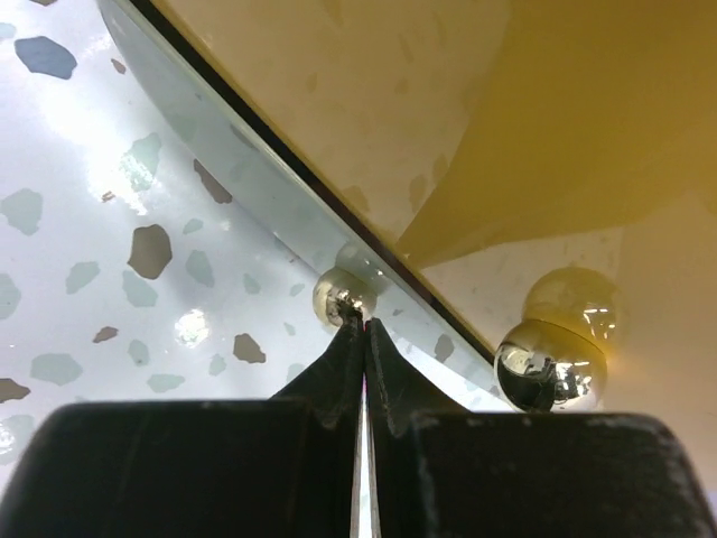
| camera-to-surface at (285, 124) distance | 9.7 centimetres |
| the surface at (160, 284) depth from viewpoint | 17.6 centimetres |
| the surface at (259, 127) z-depth | 10.1 centimetres |
| distance from camera to the surface at (31, 284) | 15.1 centimetres |
